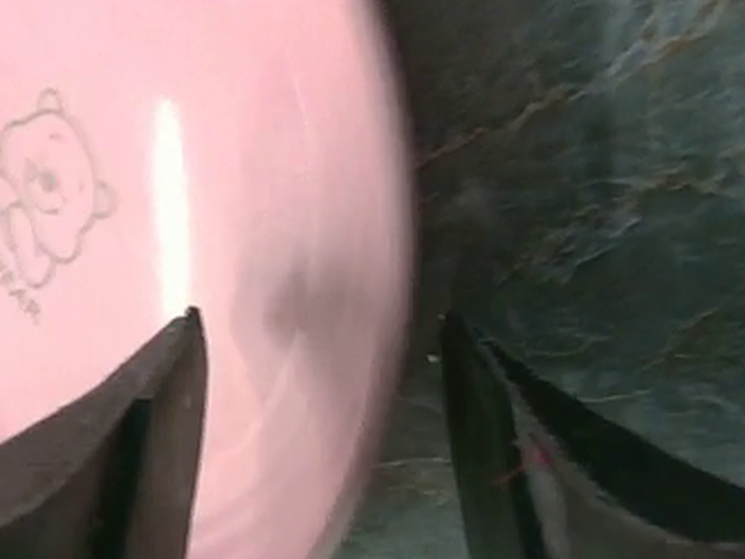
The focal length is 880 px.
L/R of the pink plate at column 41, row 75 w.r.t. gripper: left
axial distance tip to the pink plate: 6 centimeters
